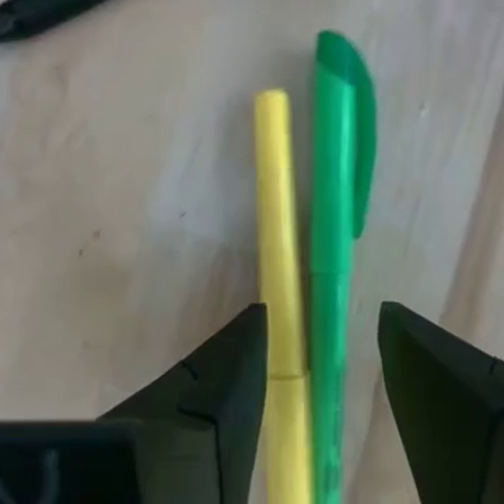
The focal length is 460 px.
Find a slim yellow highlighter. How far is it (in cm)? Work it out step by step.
Pixel: (282, 293)
Edges: (259, 297), (301, 295)
Apparent span = √((301 − 259)² + (297 − 295)²) = 42 px
True span ≈ 1.1 cm
Distance = focal length × true span ÷ apparent span = 460 × 1.1 ÷ 42 = 12.0 cm
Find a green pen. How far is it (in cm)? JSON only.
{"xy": [338, 240], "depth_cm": 12.0}
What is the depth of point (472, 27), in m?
0.126
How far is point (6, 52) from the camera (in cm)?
12.2
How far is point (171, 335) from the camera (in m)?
0.126
